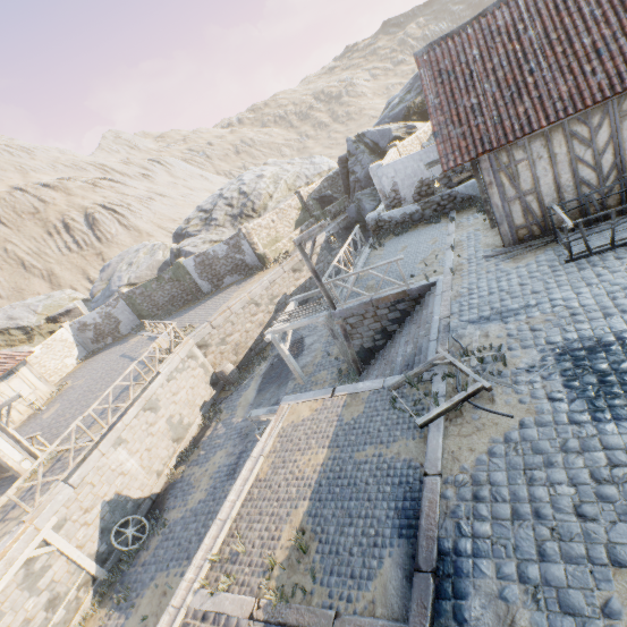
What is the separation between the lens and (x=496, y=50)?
9943 mm

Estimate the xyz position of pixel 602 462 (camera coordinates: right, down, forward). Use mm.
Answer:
(3862, 1984, 4639)

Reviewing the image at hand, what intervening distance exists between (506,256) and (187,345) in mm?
15787

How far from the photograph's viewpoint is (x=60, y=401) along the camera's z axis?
2269 centimetres

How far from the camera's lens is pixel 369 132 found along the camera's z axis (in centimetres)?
2689

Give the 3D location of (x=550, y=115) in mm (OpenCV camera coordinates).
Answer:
(5796, -4839, 8768)

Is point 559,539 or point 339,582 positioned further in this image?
point 339,582

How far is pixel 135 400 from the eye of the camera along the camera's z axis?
52.6ft

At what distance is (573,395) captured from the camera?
5.68 meters

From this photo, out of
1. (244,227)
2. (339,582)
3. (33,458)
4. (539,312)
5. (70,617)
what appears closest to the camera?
(339,582)

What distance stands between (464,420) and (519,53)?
9691mm

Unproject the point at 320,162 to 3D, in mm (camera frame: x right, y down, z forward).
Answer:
(753, -15357, 37465)

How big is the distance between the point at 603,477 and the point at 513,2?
476 inches

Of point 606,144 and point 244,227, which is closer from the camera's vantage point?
point 606,144

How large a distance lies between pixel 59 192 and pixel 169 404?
62748 millimetres

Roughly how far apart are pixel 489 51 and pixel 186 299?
25268 mm

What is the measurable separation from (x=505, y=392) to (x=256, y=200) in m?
30.6

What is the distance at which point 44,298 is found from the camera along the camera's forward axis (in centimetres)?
3487

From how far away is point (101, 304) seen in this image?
3278cm

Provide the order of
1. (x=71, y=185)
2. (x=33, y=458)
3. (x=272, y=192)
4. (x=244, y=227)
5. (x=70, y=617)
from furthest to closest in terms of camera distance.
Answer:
(x=71, y=185), (x=272, y=192), (x=244, y=227), (x=33, y=458), (x=70, y=617)

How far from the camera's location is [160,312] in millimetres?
30468

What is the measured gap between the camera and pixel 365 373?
14343 millimetres

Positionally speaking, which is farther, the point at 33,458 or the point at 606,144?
the point at 33,458
